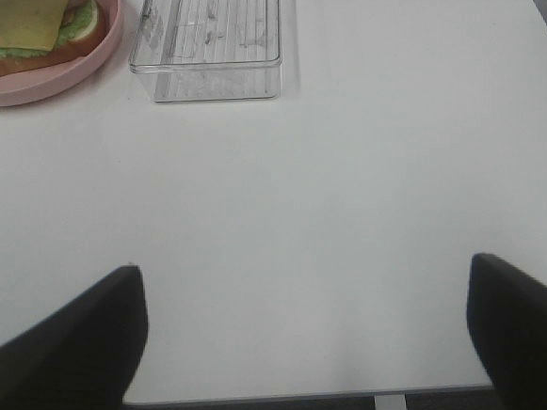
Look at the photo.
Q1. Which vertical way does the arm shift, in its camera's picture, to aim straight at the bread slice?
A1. Up

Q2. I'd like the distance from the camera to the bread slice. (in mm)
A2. Approximately 471 millimeters

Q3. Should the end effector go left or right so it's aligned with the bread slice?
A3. Left

